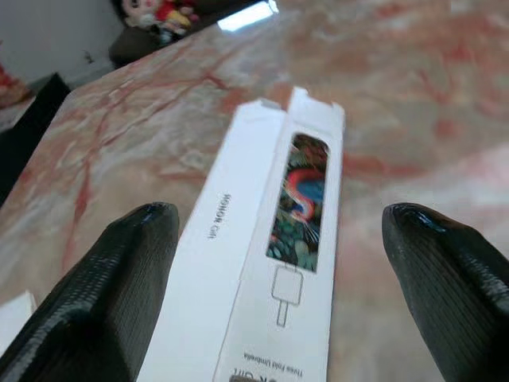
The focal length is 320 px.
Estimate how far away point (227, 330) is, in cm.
17.1
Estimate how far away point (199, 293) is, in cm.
19.0
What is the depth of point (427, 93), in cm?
30.9
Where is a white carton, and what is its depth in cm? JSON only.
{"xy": [246, 309], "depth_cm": 18.0}
